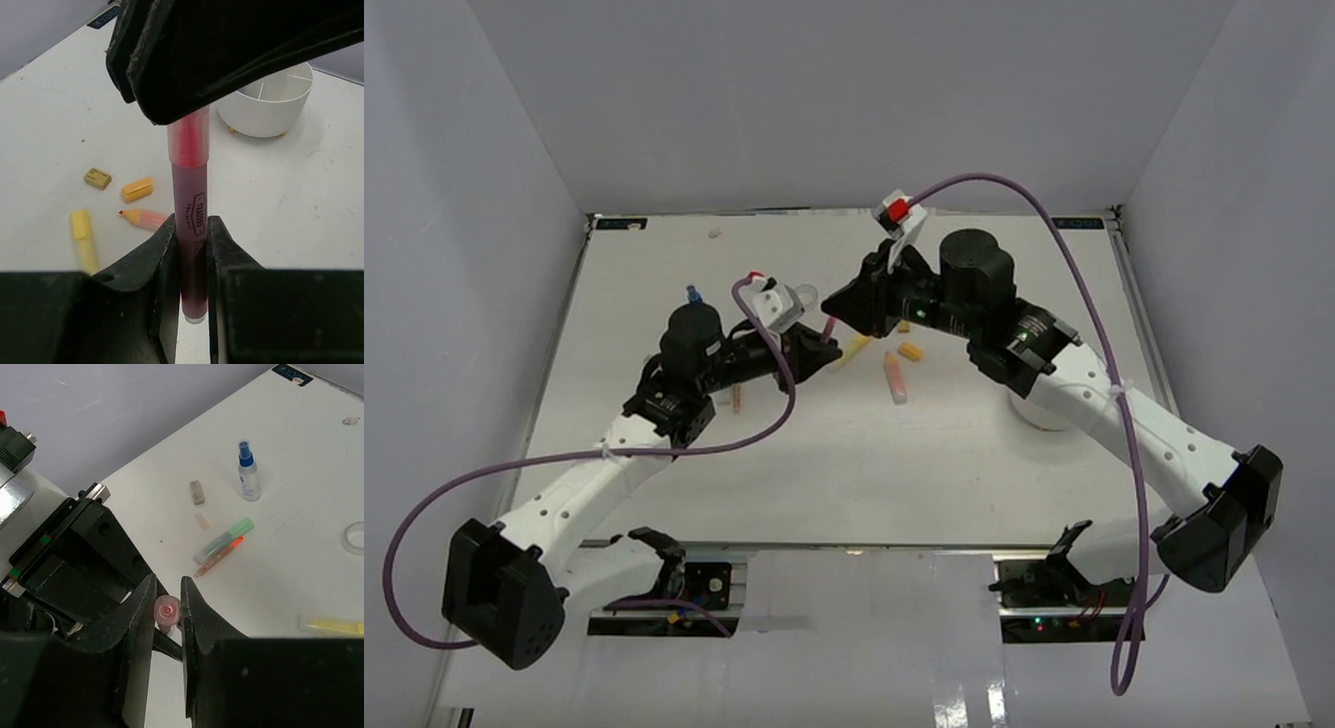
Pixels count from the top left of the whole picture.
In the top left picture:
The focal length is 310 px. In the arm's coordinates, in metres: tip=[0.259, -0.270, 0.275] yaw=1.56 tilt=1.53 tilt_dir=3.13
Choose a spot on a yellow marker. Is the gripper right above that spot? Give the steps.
Yellow marker: pixel (82, 236)
Spot straight below the gripper: (190, 336)
Error right in the picture ~ -0.140 m
Error up in the picture ~ 0.110 m
Picture right, in the arm's axes = (cos(yaw), sin(yaw)) = (cos(1.56), sin(1.56)) = (0.011, 1.000)
Picture up, in the arm's axes = (-sin(yaw), cos(yaw)) = (-1.000, 0.011)
Move = error right * picture right + error up * picture up = -0.140 * (0.011, 1.000) + 0.110 * (-1.000, 0.011) = (-0.112, -0.139) m
Target = tip + move = (0.259, -0.270) + (-0.112, -0.139) = (0.147, -0.409) m
Distance to move = sqrt((-0.112)**2 + (-0.139)**2) = 0.179 m
Lined up (within 0.02 m)? 0.179 >= 0.02, so no
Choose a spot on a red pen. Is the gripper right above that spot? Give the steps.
Red pen: pixel (191, 180)
Spot straight below the gripper: (190, 336)
Error right in the picture ~ -0.002 m
Error up in the picture ~ -0.017 m (measured in the arm's xy plane; from this camera angle, the point appears above the landing spot)
Picture right, in the arm's axes = (cos(yaw), sin(yaw)) = (cos(1.56), sin(1.56)) = (0.011, 1.000)
Picture up, in the arm's axes = (-sin(yaw), cos(yaw)) = (-1.000, 0.011)
Move = error right * picture right + error up * picture up = -0.002 * (0.011, 1.000) + (-0.017) * (-1.000, 0.011) = (0.017, -0.002) m
Target = tip + move = (0.259, -0.270) + (0.017, -0.002) = (0.276, -0.272) m
Distance to move = sqrt(0.017**2 + (-0.002)**2) = 0.017 m
Lined up (within 0.02 m)? 0.017 < 0.02, so yes
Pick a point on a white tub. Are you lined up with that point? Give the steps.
White tub: pixel (265, 113)
Spot straight below the gripper: (190, 336)
Error right in the picture ~ 0.101 m
Error up in the picture ~ 0.290 m
Picture right, in the arm's axes = (cos(yaw), sin(yaw)) = (cos(1.56), sin(1.56)) = (0.011, 1.000)
Picture up, in the arm's axes = (-sin(yaw), cos(yaw)) = (-1.000, 0.011)
Move = error right * picture right + error up * picture up = 0.101 * (0.011, 1.000) + 0.290 * (-1.000, 0.011) = (-0.289, 0.104) m
Target = tip + move = (0.259, -0.270) + (-0.289, 0.104) = (-0.030, -0.166) m
Distance to move = sqrt((-0.289)**2 + 0.104**2) = 0.307 m
Lined up (within 0.02 m)? 0.307 >= 0.02, so no
